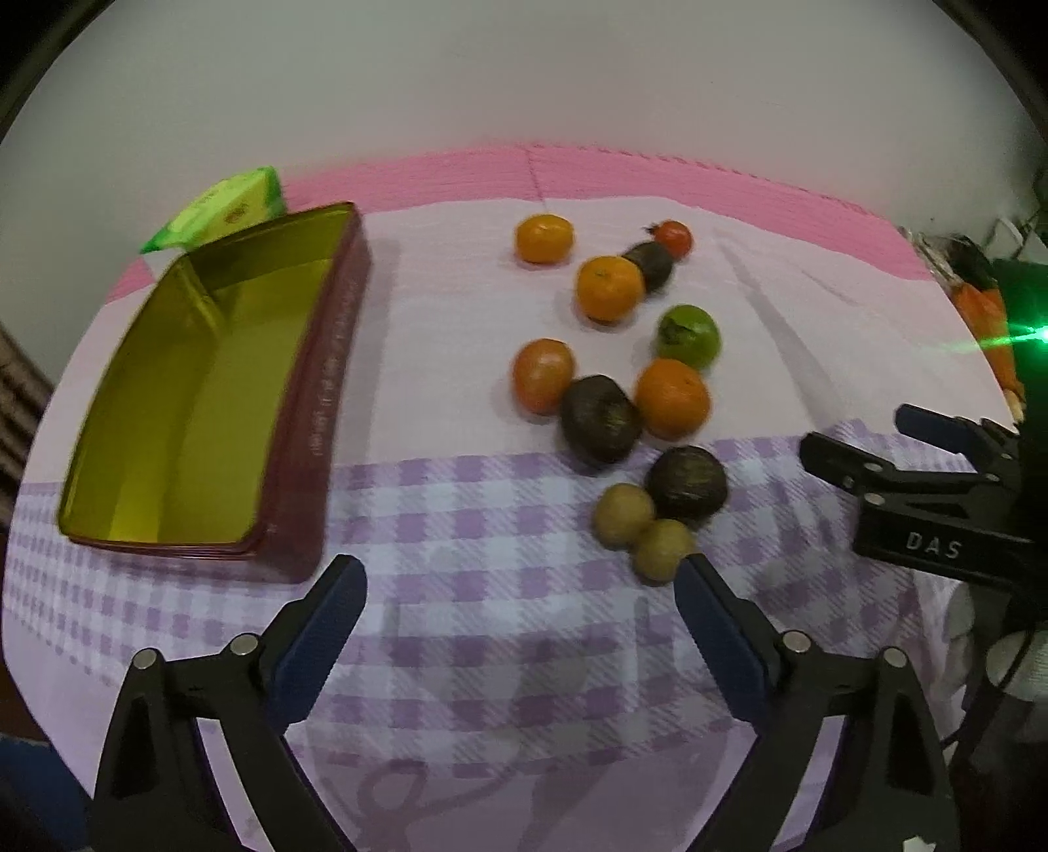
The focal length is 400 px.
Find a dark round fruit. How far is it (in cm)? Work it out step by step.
Position in the image: (602, 424)
Opposite edges: (570, 384), (625, 457)
Size in pixels = √((625 - 570)² + (457 - 384)²) = 91 px
True size ≈ 3.9 cm
Distance = focal length × true size / size in pixels = 400 × 3.9 / 91 = 17.1 cm
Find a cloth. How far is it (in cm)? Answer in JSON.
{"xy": [511, 697], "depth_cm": 13.2}
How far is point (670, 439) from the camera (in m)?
0.179
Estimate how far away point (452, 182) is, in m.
0.325
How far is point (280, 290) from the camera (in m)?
0.246
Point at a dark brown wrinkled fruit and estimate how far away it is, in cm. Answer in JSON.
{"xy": [653, 258], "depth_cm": 22.3}
